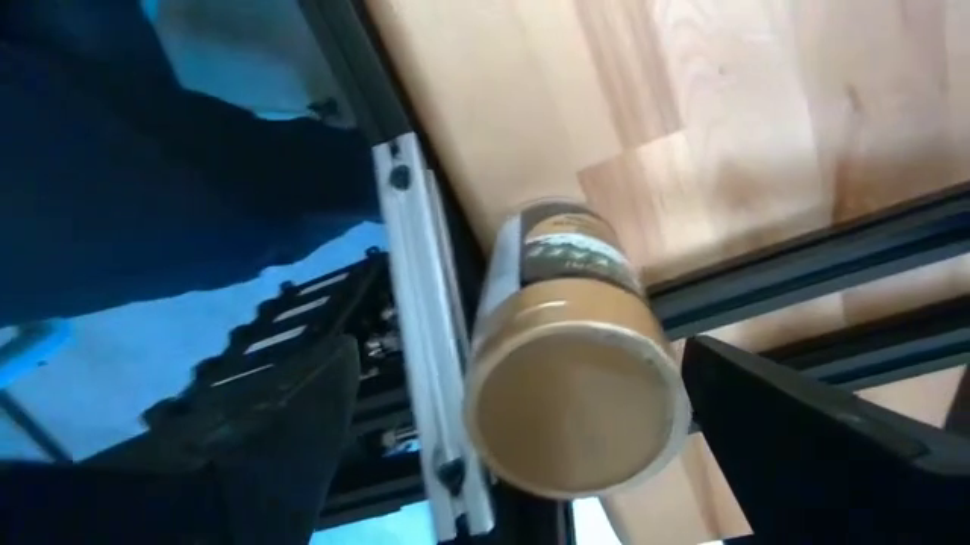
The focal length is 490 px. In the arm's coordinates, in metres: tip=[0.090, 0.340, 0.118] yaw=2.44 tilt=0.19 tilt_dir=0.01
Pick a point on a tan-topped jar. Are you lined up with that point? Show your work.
Tan-topped jar: at (569, 385)
Where the gripper would land: (538, 284)
Error right in the image ≈ 0.010 m
Error up in the image ≈ -0.021 m
Image right, in the arm's axes = (cos(yaw), sin(yaw)) = (cos(2.44), sin(2.44)) = (-0.764, 0.645)
Image up, in the arm's axes = (-sin(yaw), cos(yaw)) = (-0.645, -0.764)
Move = error right * image right + error up * image up = 0.010 * (-0.764, 0.645) + (-0.021) * (-0.645, -0.764) = (0.006, 0.022) m
New position = tip + move = (0.090, 0.340) + (0.006, 0.022) = (0.096, 0.362) m
Distance to move = sqrt(0.006^2 + 0.022^2) = 0.023 m
Lined up (within 0.02 m)? 0.023 >= 0.02, so no
